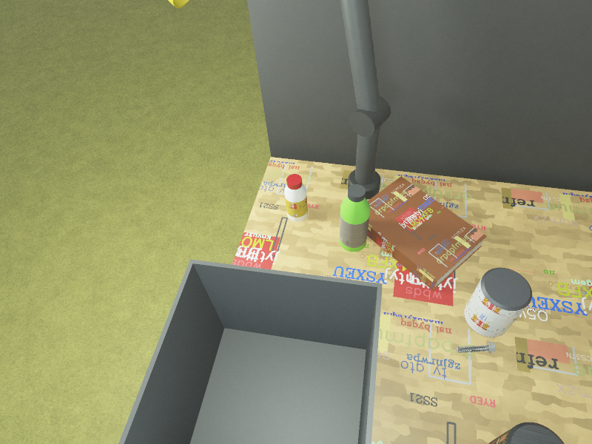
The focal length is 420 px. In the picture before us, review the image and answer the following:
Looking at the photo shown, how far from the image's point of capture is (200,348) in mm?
642

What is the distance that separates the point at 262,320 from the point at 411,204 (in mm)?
381

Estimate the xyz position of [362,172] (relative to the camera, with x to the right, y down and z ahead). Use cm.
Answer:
(13.6, -10.1, 85.9)

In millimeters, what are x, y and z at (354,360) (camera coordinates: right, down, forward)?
(97, 228, 700)

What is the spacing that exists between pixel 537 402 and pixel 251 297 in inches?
18.26

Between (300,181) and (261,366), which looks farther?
(300,181)

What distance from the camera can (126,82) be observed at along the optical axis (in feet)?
7.69

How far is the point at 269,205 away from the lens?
0.92m

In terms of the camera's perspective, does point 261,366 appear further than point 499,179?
No

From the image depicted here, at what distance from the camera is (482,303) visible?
0.66m

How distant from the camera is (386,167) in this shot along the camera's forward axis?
1.00 m

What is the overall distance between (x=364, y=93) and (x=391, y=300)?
0.37 meters

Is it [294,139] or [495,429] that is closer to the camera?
[495,429]

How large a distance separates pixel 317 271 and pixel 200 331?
0.26 metres

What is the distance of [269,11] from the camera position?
2.483 feet

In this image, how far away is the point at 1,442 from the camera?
1.25m

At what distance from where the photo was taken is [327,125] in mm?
935
